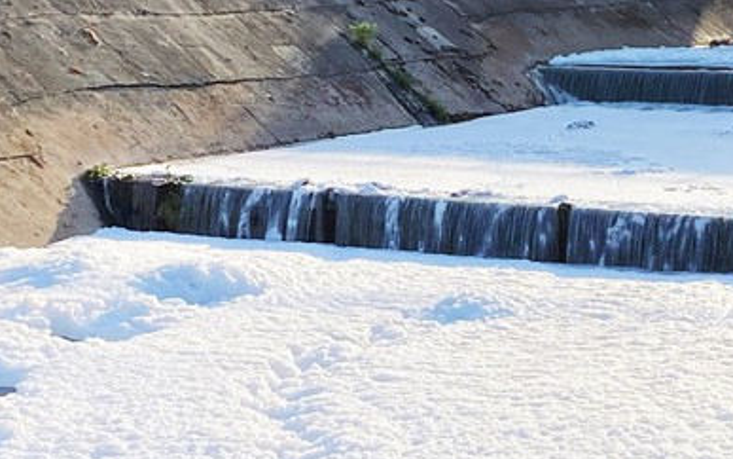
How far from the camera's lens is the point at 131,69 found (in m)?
29.1

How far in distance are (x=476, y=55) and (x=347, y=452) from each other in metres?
20.3

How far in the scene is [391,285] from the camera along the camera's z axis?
21463mm

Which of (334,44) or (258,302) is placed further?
(334,44)

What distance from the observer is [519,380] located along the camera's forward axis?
17.8m

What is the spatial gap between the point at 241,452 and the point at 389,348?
10.2 ft

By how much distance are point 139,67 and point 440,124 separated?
18.9ft

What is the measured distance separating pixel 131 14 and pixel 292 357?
42.5 feet

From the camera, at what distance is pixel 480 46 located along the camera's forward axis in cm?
3608

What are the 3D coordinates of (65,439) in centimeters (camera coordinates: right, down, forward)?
(-263, 183, 1692)

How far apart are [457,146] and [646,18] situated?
14.5m

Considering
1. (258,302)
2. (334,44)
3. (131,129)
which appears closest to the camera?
(258,302)

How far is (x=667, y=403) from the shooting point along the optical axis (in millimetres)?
16751

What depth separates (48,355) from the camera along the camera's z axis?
767 inches

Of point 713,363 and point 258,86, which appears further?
point 258,86

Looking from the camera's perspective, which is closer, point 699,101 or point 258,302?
point 258,302

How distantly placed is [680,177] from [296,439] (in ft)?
34.5

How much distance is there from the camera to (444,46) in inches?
1390

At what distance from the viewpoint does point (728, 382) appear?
56.4 ft

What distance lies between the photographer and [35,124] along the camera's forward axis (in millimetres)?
26649

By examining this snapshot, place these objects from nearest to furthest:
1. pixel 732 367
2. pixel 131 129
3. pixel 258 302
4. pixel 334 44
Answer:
pixel 732 367 < pixel 258 302 < pixel 131 129 < pixel 334 44

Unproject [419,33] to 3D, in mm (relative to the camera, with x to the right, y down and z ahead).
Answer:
(979, -3621, 35304)

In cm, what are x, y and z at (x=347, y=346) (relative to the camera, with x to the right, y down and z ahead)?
(-19, 116, 1907)
